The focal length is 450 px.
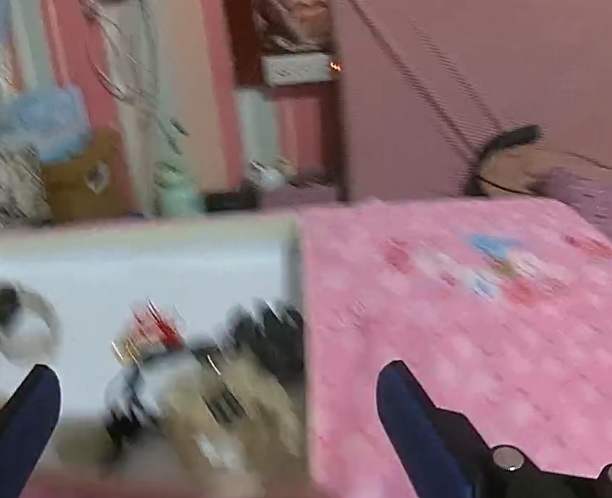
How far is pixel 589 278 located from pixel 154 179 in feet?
3.200

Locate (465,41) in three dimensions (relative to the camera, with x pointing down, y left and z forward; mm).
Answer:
(-448, -373, 880)

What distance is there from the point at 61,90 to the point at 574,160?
127.5cm

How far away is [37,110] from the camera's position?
0.875m

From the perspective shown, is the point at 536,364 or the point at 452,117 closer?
the point at 536,364

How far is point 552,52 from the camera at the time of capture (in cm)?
90.4

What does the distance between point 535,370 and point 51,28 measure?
3.717ft

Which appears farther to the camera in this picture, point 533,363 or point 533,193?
point 533,193

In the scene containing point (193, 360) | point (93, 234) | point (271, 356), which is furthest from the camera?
point (93, 234)

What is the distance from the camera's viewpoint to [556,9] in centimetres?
87.7

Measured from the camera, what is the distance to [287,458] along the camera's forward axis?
208mm

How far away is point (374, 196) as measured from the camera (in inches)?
38.65

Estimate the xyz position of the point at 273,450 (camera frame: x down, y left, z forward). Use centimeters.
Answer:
(10.2, 1.3, 21.0)

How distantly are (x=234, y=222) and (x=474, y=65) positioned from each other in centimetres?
78.5

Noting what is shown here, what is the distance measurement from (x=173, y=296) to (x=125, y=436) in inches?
5.32

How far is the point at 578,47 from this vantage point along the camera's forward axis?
90.4cm

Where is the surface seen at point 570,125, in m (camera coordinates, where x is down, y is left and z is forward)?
(-0.295, -0.684, 0.961)

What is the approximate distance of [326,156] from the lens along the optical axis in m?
1.104

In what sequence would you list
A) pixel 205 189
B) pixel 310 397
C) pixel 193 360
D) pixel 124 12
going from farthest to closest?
1. pixel 205 189
2. pixel 124 12
3. pixel 193 360
4. pixel 310 397

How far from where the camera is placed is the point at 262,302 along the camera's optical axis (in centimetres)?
33.4

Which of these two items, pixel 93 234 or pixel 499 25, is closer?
pixel 93 234

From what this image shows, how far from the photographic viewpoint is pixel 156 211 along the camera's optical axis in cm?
110.2

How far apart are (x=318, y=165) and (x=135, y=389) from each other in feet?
3.008
